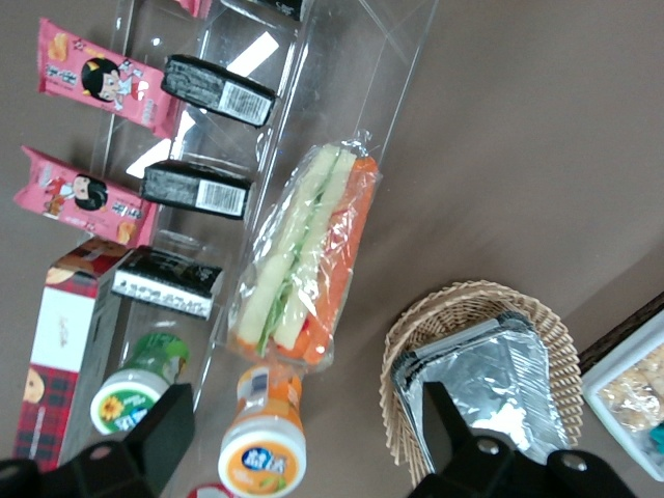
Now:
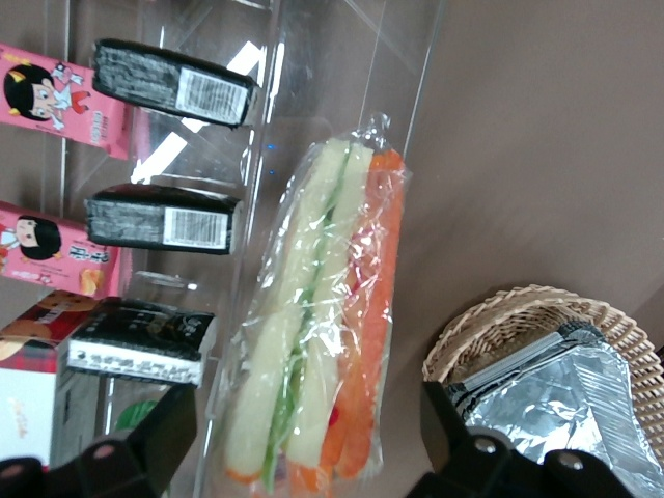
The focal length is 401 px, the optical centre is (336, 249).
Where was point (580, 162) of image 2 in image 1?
[534, 183]
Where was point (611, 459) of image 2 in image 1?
[533, 432]
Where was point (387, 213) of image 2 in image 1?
[359, 201]
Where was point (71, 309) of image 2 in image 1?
[106, 253]
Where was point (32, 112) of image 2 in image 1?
[100, 95]
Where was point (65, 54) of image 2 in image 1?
[124, 47]
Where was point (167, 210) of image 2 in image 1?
[201, 181]
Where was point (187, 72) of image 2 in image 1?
[229, 84]
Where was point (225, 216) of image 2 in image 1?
[243, 191]
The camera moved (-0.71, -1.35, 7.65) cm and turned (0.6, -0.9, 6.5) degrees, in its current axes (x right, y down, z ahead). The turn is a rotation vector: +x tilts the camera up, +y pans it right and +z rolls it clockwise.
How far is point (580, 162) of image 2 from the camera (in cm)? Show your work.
Same point in image 1: (534, 183)
Lens distortion: small
Corrected for the turn = (534, 183) rotated by (-0.6, 0.9, -6.5) degrees = (533, 164)
Shift in x = 533 - 580 = -47 px
Pixels from centre = 533 - 336 = 197 px
Depth = (focal length * move right - pixels from centre * move ahead) / shift = (401 * (-0.71) - 197 * 7.65) / (-47) = (-284.71 - 1507.05) / (-47) = -1791.76 / (-47) = 38.1 cm
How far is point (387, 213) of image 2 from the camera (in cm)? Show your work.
Same point in image 1: (359, 201)
Lens distortion: small
Corrected for the turn = (359, 201) rotated by (-0.6, 0.9, -6.5) degrees = (360, 203)
Shift in x = 360 - 387 = -27 px
Pixels from centre = 360 - 336 = 24 px
Depth = (focal length * move right - pixels from centre * move ahead) / shift = (401 * (-0.71) - 24 * 7.65) / (-27) = (-284.71 - 183.6) / (-27) = -468.31 / (-27) = 17.3 cm
